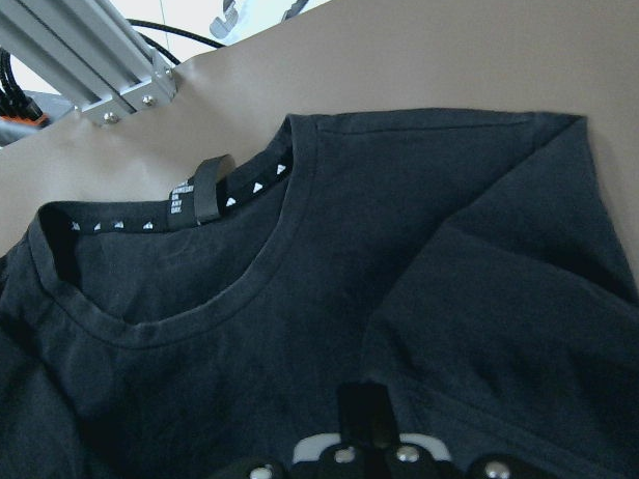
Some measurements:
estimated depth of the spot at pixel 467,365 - 22.8 centimetres.
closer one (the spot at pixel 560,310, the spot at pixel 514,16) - The spot at pixel 560,310.
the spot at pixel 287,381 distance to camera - 25.1 centimetres.
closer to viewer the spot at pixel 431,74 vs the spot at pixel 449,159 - The spot at pixel 449,159.
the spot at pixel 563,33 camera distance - 30.4 centimetres.
